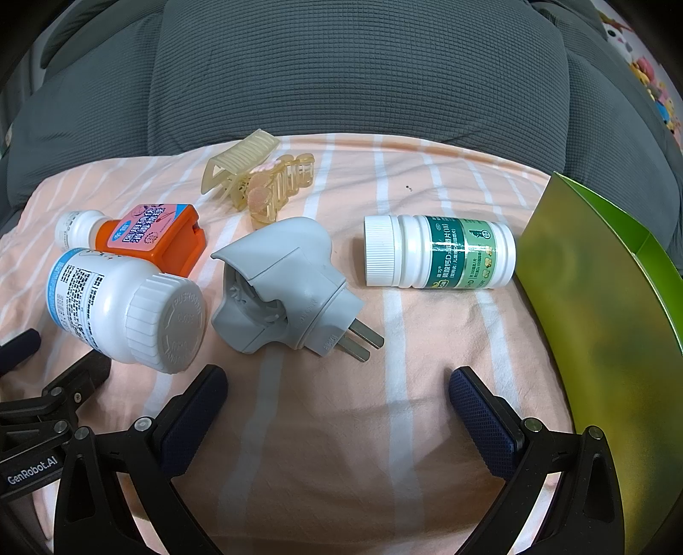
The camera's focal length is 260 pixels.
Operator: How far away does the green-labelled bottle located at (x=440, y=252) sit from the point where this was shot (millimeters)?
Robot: It's about 123 millimeters away.
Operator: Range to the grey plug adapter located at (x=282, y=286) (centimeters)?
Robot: Depth: 10.2 centimeters.
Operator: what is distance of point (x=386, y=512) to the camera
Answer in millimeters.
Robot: Maybe 72 millimeters.
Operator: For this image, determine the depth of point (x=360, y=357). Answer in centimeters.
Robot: Somewhere near 11.8 centimeters.
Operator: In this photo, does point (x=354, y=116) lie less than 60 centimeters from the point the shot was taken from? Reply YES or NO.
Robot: YES
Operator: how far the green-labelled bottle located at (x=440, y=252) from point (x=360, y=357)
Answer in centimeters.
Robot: Looks like 6.4 centimeters.
